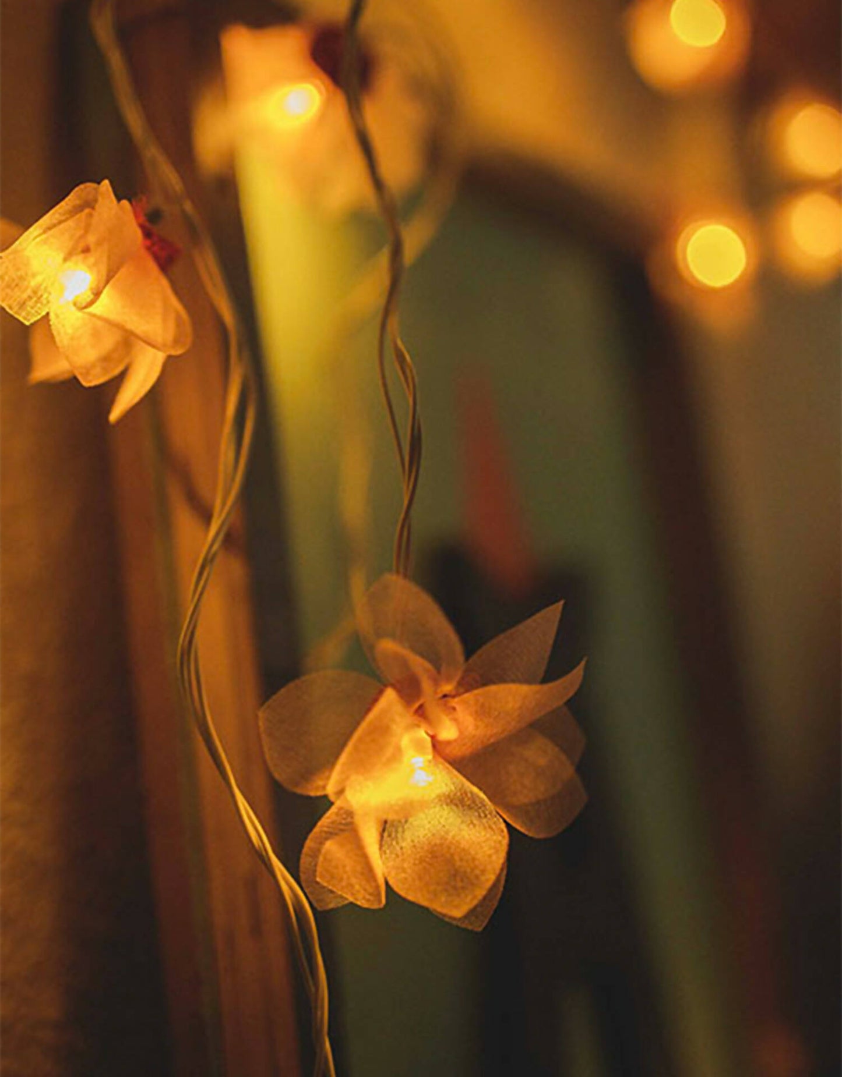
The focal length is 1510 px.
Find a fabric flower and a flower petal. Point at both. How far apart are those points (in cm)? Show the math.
Fabric flower: at (428, 756), depth ~ 28.5 cm
Flower petal: at (446, 847), depth ~ 28.3 cm
Gap across the image ~ 1.7 cm
Depth gap = 28.5 - 28.3 = 0.2 cm
Straight-line distance = sqrt(gap across the image**2 + depth gap**2) = sqrt(1.7**2 + 0.2**2) = 1.7 cm
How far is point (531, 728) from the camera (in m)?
0.29
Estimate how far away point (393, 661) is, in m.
0.29
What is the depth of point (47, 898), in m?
0.32
